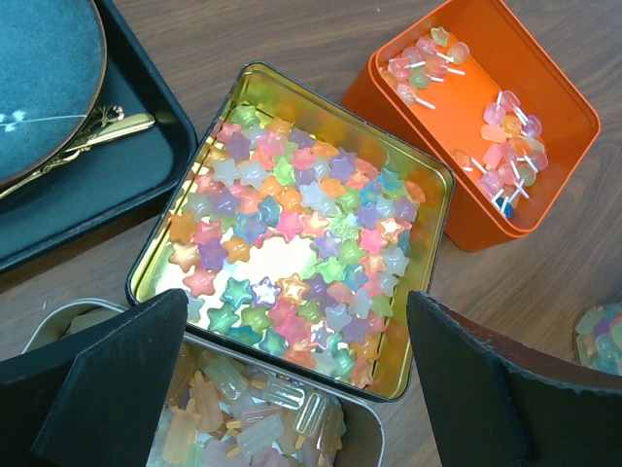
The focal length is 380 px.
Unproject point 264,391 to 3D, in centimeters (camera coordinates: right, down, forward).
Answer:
(-3.3, 9.6, 23.4)

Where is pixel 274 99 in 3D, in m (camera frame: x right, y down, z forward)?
(-0.031, -0.098, 0.271)

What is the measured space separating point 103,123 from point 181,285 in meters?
0.120

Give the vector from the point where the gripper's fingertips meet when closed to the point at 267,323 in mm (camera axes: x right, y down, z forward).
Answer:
(-24, 32, 98)

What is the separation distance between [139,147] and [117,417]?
0.205m

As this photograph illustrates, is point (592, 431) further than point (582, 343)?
No

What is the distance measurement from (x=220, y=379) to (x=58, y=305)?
0.104m

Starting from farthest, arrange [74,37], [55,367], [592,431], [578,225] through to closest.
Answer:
[578,225]
[74,37]
[55,367]
[592,431]

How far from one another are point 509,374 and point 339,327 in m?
0.192

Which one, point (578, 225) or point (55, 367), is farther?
point (578, 225)

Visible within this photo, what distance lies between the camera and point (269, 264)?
10.22 inches

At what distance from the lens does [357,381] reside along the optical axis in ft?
0.842

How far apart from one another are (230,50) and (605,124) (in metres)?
0.454

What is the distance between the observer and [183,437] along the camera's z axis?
21.6cm

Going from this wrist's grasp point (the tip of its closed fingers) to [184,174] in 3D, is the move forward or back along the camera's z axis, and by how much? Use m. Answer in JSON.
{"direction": "forward", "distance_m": 0.068}

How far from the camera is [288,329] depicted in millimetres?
249

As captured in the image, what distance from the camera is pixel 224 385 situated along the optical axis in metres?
0.228

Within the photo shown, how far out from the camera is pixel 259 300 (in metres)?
0.250

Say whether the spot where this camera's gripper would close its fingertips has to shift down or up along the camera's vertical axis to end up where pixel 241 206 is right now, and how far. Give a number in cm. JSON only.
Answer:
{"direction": "up", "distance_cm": 4.5}

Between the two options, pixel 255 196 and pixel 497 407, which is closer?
pixel 497 407

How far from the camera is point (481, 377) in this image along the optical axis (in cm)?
8.5

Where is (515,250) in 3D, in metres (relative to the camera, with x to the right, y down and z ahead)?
(0.186, 0.013, 0.354)

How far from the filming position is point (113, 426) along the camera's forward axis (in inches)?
3.70

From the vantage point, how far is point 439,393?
0.365 ft

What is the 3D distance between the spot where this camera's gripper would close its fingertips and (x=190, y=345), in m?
0.114

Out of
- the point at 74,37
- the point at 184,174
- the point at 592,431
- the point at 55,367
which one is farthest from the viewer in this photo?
the point at 74,37

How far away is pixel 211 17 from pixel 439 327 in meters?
0.306
